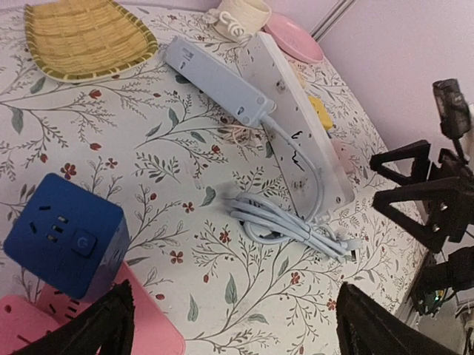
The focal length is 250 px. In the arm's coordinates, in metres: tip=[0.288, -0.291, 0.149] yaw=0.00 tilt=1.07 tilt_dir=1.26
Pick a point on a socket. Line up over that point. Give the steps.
Socket: pixel (68, 238)
Going straight down, the gripper lands at: (159, 303)
Offset right in the image ≈ -0.075 m
Offset up in the image ≈ 0.025 m
Image right, in the arm's axes = (cos(yaw), sin(yaw)) = (cos(0.00), sin(0.00)) = (1.000, 0.000)
Image up, in the arm's axes = (-sin(yaw), cos(yaw)) = (0.000, 1.000)
Move = offset right × image right + offset up × image up = -0.075 × (1.000, 0.000) + 0.025 × (0.000, 1.000) = (-0.075, 0.025) m
Target = tip + move = (0.288, -0.291) + (-0.075, 0.025) = (0.213, -0.266) m
Distance to move = √((-0.075)² + 0.025²) = 0.079 m
Already lined up (within 0.02 m)? 0.079 ≥ 0.02, so no
